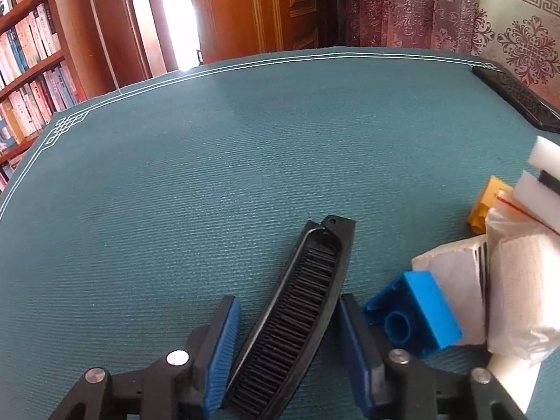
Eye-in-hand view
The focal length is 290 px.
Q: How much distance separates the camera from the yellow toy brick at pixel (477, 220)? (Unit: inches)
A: 5.4 inches.
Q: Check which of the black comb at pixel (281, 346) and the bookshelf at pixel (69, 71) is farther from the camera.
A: The bookshelf.
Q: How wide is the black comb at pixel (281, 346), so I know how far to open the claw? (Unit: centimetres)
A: 2.6 centimetres.
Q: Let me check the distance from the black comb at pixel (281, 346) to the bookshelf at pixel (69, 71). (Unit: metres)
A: 1.004 metres.
